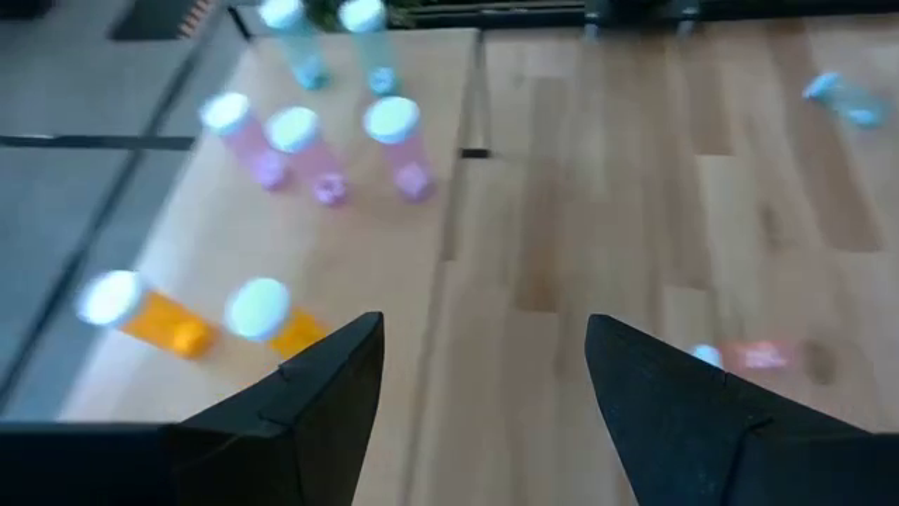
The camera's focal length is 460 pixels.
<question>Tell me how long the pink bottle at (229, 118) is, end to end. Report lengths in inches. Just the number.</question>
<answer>2.4</answer>
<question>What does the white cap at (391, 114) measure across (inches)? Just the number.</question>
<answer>1.2</answer>
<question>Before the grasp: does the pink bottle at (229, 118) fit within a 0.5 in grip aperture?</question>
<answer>No</answer>
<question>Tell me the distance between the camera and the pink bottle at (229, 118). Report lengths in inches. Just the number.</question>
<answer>10.1</answer>
